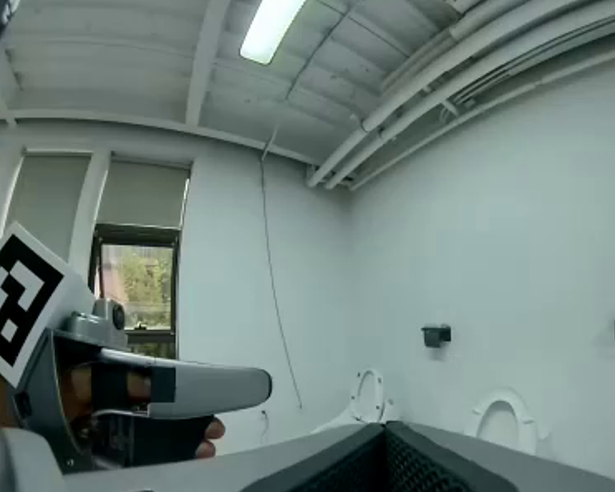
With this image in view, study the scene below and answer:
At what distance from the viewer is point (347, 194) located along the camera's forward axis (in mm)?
2798

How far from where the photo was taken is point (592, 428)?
0.46 metres

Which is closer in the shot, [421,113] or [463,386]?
[463,386]

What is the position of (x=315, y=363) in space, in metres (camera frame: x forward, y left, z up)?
(2.157, -0.036, -1.061)

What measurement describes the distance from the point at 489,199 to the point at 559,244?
0.51 metres

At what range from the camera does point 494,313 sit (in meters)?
1.11

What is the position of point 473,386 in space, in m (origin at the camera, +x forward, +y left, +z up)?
(1.129, -0.973, -0.840)

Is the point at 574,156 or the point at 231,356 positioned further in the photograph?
the point at 231,356

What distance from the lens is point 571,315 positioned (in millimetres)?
727

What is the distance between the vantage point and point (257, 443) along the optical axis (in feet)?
5.84

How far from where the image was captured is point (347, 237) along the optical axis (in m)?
2.65

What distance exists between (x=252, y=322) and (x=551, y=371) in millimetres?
2132

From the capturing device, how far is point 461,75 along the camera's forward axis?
3.935 ft

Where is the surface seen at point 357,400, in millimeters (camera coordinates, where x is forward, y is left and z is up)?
(1659, -327, -1166)

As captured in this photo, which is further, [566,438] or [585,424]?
[566,438]

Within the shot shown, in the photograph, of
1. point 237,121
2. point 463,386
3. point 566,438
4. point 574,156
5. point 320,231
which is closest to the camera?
point 566,438

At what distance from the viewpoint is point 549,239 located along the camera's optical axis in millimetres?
904

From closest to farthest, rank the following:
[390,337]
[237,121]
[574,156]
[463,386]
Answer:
[574,156] → [463,386] → [390,337] → [237,121]

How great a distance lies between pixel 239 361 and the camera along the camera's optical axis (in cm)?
196.3

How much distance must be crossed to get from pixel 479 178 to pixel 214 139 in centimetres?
224.6

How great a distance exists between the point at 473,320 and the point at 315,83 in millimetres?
2042

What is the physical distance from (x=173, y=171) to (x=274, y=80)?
1.11 meters

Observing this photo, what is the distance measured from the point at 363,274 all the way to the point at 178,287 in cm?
159.3
